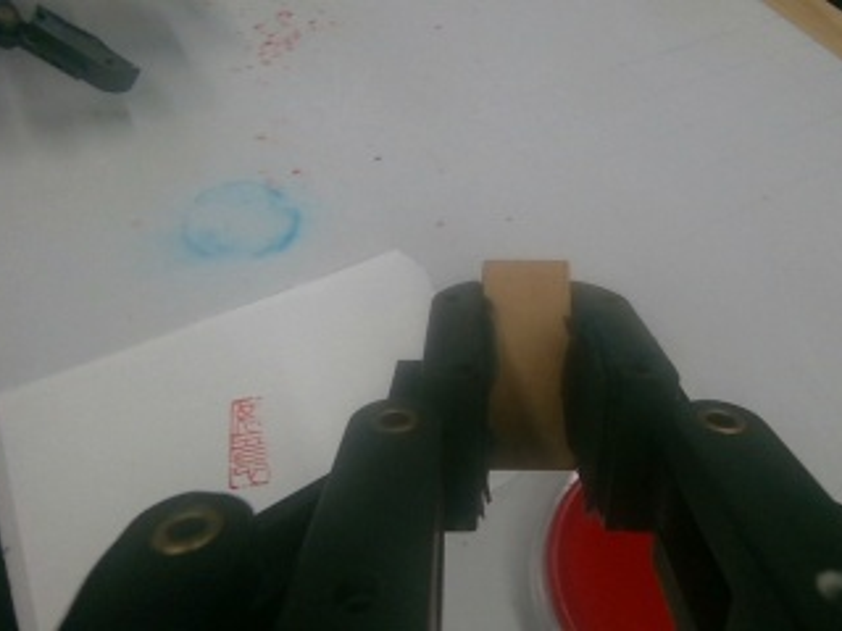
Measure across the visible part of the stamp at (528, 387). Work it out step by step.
Physical size ~ 3.9 cm
Edge pixels: (527, 261), (530, 468)
Size in pixels = sqrt((530 - 527)**2 + (468 - 261)**2) = 207 px
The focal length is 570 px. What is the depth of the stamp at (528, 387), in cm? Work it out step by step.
Distance = focal length * physical size / size in pixels = 570 * 3.9 / 207 = 10.7 cm
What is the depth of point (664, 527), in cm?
7.3
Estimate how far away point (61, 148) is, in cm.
25.6
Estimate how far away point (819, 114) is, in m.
0.340
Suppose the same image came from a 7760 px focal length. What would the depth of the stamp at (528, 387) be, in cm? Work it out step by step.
Distance = focal length * physical size / size in pixels = 7760 * 3.9 / 207 = 146.2 cm
